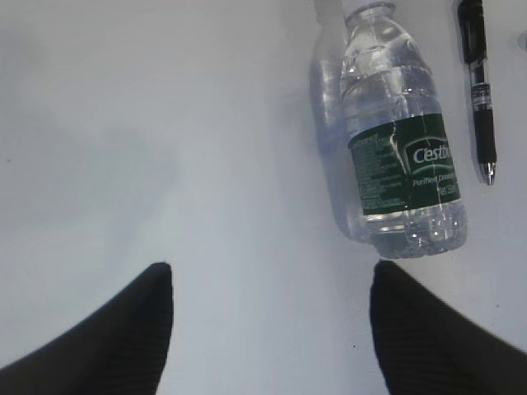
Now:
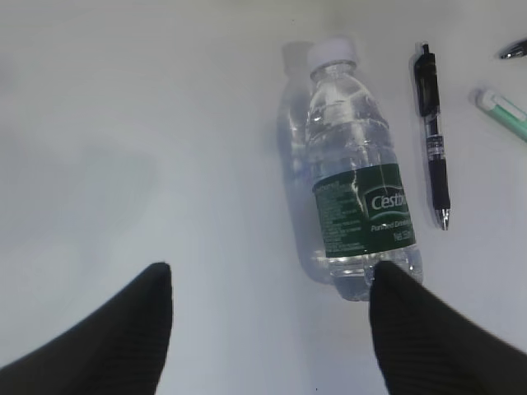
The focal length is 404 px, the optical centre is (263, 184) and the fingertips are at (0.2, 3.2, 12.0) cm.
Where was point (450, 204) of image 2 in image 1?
[496, 158]
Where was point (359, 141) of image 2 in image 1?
[398, 90]
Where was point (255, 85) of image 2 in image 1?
[286, 36]
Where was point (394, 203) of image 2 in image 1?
[437, 156]
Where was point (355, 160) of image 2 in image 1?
[394, 111]
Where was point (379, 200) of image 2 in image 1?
[421, 153]
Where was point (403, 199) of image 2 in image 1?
[447, 152]
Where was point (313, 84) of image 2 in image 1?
[348, 31]
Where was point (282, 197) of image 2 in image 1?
[315, 154]
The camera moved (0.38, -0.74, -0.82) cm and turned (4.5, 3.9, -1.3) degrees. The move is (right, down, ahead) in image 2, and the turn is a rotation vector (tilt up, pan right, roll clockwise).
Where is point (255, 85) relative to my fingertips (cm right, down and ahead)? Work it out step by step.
In image 1: (286, 36)
Lens distortion: small, but there's too little parallax to triangulate reliably
Depth ≈ 31.7 cm
Right of the camera = (x - centre x) * depth / focal length = (255 - 263) * 31.7 / 404 = -0.6 cm
Down from the camera = (y - centre y) * depth / focal length = (85 - 184) * 31.7 / 404 = -7.8 cm
From the fingertips = (right, down, depth) - fingertips = (-0.6, -7.8, 31.7) - (0.2, 3.2, 12.0) = (-0.8, -11.0, 19.7) cm
Between the fingers? no
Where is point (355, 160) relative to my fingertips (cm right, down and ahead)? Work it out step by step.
In image 1: (394, 111)
Lens distortion: small, but there's too little parallax to triangulate reliably
Depth ≈ 26.0 cm
Right of the camera = (x - centre x) * depth / focal length = (355 - 263) * 26.0 / 404 = 5.9 cm
Down from the camera = (y - centre y) * depth / focal length = (160 - 184) * 26.0 / 404 = -1.5 cm
From the fingertips = (right, down, depth) - fingertips = (5.9, -1.5, 26.0) - (0.2, 3.2, 12.0) = (5.7, -4.7, 14.0) cm
Between the fingers? no
